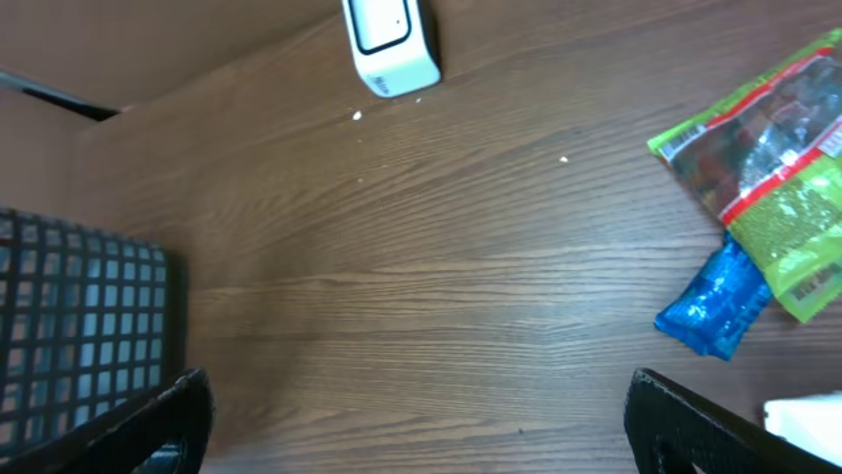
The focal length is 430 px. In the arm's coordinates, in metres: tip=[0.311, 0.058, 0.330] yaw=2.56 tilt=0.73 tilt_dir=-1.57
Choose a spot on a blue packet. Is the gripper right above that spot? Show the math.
Blue packet: pixel (708, 317)
Where the gripper would land: (580, 326)
Offset right in the image ≈ 0.099 m
Offset up in the image ≈ 0.010 m
Image right, in the arm's axes = (cos(yaw), sin(yaw)) = (cos(2.56), sin(2.56)) = (-0.836, 0.549)
Image up, in the arm's axes = (-sin(yaw), cos(yaw)) = (-0.549, -0.836)
Move = offset right × image right + offset up × image up = 0.099 × (-0.836, 0.549) + 0.010 × (-0.549, -0.836) = (-0.088, 0.046) m
Goal = tip + move = (0.311, 0.058) + (-0.088, 0.046) = (0.223, 0.104) m
Length of the move = √((-0.088)² + 0.046²) = 0.099 m
Lined up (within 0.02 m)? 0.099 ≥ 0.02, so no
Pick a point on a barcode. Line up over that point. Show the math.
Barcode: pixel (691, 133)
Where the gripper would land: (580, 326)
Offset right in the image ≈ 0.101 m
Offset up in the image ≈ 0.162 m
Image right, in the arm's axes = (cos(yaw), sin(yaw)) = (cos(2.56), sin(2.56)) = (-0.836, 0.549)
Image up, in the arm's axes = (-sin(yaw), cos(yaw)) = (-0.549, -0.836)
Move = offset right × image right + offset up × image up = 0.101 × (-0.836, 0.549) + 0.162 × (-0.549, -0.836) = (-0.173, -0.080) m
Goal = tip + move = (0.311, 0.058) + (-0.173, -0.080) = (0.138, -0.022) m
Length of the move = √((-0.173)² + (-0.080)²) = 0.191 m
Already lined up (within 0.02 m)? 0.191 ≥ 0.02, so no
